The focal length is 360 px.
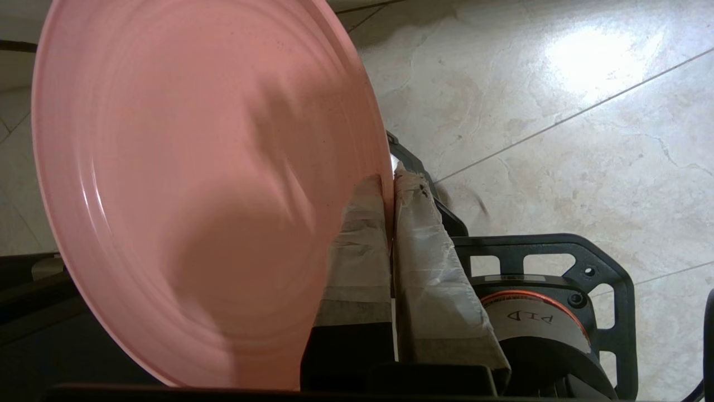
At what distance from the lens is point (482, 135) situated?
650 millimetres

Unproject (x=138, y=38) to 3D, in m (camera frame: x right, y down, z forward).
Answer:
(-0.099, -0.073, 0.161)

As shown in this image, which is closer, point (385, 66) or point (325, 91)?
point (325, 91)

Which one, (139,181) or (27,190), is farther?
(27,190)

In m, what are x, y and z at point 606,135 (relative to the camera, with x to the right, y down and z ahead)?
(0.410, -0.111, 0.592)

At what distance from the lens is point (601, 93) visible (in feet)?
1.895

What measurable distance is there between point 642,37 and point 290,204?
0.645m

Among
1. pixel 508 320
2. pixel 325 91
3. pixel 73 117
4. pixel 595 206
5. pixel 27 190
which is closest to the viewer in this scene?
pixel 325 91

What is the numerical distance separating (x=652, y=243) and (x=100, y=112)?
77.9 cm

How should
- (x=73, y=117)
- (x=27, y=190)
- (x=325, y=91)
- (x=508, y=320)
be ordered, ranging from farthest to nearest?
(x=27, y=190) → (x=508, y=320) → (x=73, y=117) → (x=325, y=91)

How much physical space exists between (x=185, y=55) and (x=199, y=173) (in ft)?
0.185

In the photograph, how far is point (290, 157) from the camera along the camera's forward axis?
16.5cm

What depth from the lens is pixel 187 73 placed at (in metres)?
0.166

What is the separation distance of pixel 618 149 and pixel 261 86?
643 millimetres

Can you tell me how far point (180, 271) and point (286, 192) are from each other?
0.076 m

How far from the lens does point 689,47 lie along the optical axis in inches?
20.85

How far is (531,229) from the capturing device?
670mm

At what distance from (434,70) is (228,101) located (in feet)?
1.803

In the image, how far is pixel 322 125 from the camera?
0.497 feet

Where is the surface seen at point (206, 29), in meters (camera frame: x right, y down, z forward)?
(-0.066, -0.075, 0.155)

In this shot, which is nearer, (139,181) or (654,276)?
(139,181)

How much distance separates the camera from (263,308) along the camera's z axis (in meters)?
0.185

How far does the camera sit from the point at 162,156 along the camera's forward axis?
184 millimetres
